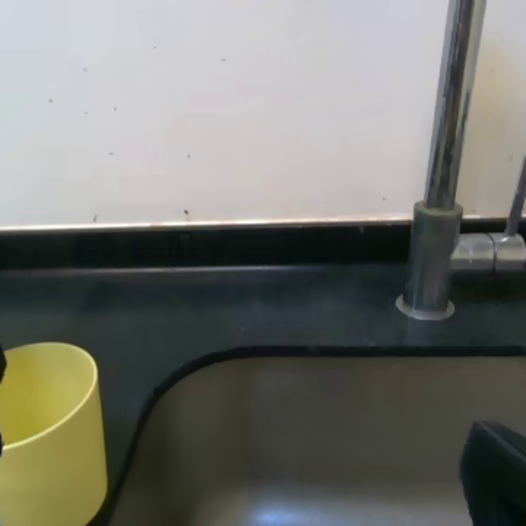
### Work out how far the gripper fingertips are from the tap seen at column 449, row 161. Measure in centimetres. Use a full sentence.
From the end effector fingertips to the tap seen at column 449, row 161 it is 34.0 cm.

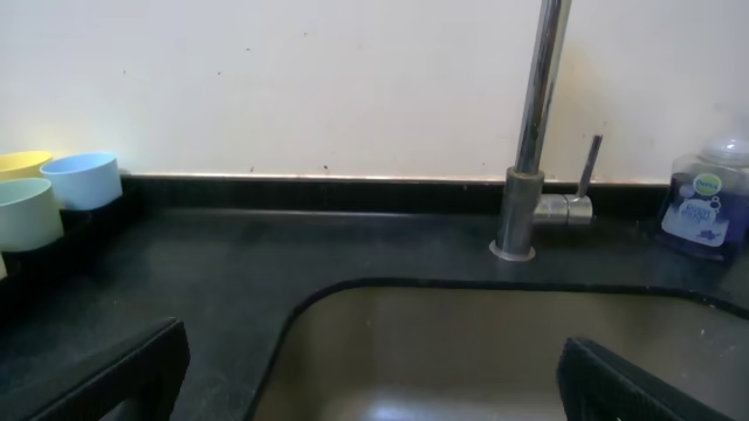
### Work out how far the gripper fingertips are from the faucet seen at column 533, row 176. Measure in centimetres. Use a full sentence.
From the end effector fingertips to the faucet seen at column 533, row 176 it is 34.2 cm.

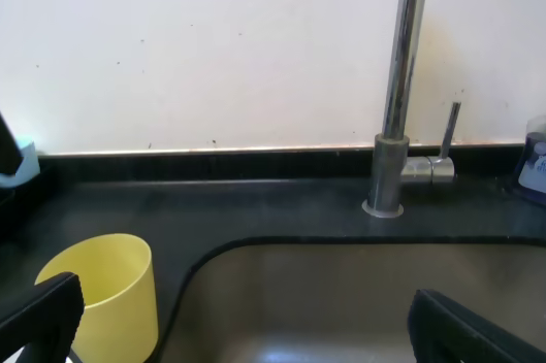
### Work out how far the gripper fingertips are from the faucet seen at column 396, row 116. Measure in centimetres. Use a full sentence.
From the end effector fingertips to the faucet seen at column 396, row 116 it is 34.1 cm.

